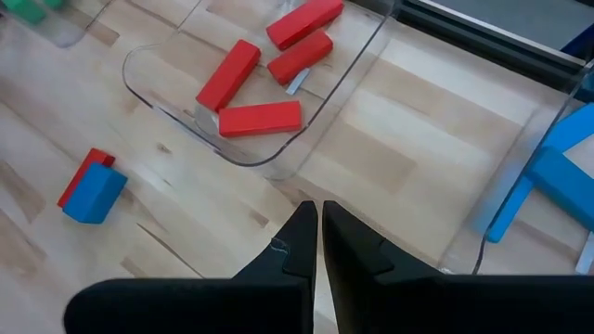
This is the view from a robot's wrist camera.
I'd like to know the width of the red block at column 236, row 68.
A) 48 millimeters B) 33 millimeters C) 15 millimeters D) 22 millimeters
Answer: B)
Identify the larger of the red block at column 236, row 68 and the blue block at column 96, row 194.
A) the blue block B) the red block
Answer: B)
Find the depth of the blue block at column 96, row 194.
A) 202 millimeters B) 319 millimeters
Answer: B)
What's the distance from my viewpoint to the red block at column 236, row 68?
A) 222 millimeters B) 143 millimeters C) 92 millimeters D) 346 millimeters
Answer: D)
